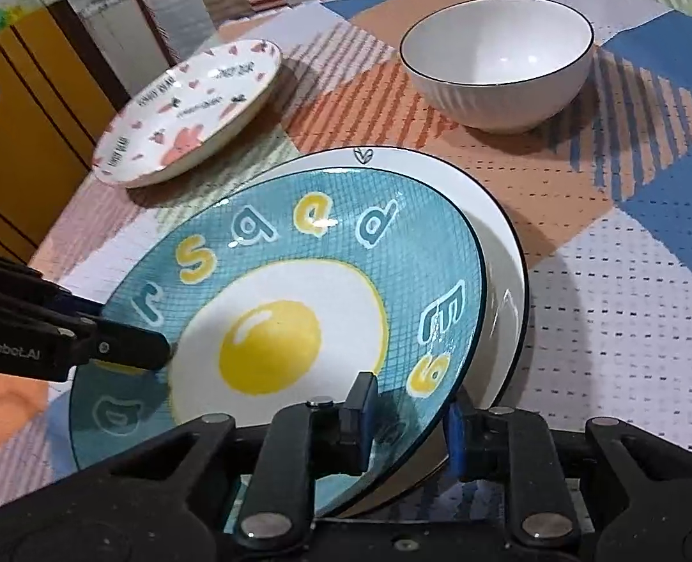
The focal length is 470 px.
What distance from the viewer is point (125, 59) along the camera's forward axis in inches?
64.06

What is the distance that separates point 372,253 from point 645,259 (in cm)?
13.5

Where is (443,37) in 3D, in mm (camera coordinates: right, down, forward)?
(63, -168, 293)

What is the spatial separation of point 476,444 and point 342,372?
0.099 meters

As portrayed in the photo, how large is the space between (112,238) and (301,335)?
0.249 m

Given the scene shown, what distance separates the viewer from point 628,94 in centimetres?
27.0

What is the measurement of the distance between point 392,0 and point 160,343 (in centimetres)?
44.3

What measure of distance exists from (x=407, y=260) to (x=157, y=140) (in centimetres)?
33.6

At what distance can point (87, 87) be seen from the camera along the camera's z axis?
1.943 ft

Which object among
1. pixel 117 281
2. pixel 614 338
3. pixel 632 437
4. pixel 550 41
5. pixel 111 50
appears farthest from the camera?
pixel 111 50

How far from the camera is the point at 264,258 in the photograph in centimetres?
24.3

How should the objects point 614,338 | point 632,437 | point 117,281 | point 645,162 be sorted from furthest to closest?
1. point 117,281
2. point 645,162
3. point 614,338
4. point 632,437

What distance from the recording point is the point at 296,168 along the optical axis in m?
0.273

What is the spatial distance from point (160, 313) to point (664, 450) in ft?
0.756

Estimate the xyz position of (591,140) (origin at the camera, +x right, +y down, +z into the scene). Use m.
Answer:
(0.149, -0.087, 0.256)

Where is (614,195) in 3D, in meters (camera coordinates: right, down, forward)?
(0.146, -0.048, 0.229)

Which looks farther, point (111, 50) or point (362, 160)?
point (111, 50)

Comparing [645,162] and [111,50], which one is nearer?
[645,162]

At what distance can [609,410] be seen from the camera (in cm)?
17.1

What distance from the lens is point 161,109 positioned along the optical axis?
45.6cm

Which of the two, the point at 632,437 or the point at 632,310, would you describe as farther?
the point at 632,310

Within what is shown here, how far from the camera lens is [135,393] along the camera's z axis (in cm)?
21.0

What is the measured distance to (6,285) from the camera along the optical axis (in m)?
0.205
